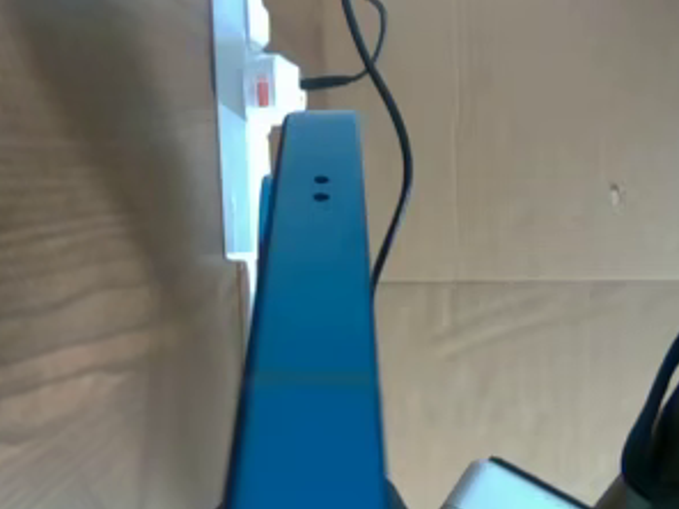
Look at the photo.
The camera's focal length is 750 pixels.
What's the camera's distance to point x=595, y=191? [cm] 95.6 cm
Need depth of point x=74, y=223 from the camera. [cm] 34.9 cm
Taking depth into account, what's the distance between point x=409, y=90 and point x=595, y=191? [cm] 26.9 cm
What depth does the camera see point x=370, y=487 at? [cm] 7.3 cm
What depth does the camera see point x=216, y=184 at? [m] 0.557 m
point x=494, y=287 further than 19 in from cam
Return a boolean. true
